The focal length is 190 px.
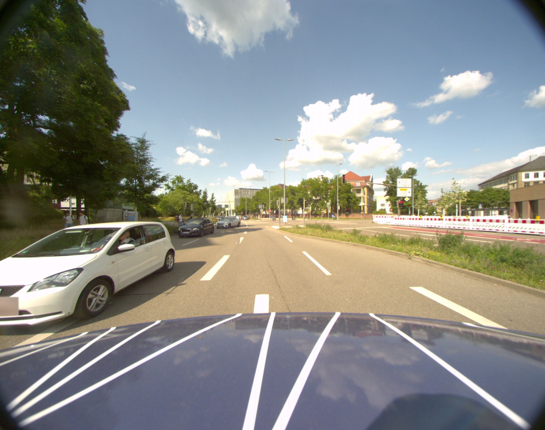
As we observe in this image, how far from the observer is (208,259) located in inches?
292

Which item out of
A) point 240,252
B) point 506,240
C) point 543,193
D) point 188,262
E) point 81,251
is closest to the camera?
point 81,251

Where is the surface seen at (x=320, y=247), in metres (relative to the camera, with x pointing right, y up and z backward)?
(2.31, -1.48, -9.48)

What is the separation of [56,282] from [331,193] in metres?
81.1

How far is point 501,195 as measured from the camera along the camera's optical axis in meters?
76.3

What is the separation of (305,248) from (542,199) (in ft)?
97.3

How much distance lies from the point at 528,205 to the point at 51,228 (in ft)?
164

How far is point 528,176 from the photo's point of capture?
76.5 metres

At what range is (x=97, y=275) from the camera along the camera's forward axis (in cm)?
315

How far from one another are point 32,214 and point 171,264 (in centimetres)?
2798

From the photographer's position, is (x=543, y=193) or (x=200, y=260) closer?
(x=200, y=260)

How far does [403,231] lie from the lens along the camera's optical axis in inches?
651

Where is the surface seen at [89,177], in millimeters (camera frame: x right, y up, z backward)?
(-14342, 3056, -14895)

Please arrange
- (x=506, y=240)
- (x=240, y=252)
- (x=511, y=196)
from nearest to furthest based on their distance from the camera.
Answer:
(x=240, y=252) < (x=506, y=240) < (x=511, y=196)

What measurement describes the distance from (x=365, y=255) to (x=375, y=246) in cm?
180

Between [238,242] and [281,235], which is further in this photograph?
[281,235]

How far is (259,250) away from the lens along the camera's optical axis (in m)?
9.12

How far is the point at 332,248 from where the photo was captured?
885 cm

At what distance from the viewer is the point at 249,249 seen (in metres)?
9.37

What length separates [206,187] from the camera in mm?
31403

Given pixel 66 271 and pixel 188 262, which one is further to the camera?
pixel 188 262

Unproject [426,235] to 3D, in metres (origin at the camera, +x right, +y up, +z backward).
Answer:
(10.76, -1.31, -13.47)

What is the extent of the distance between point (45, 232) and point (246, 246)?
588 inches
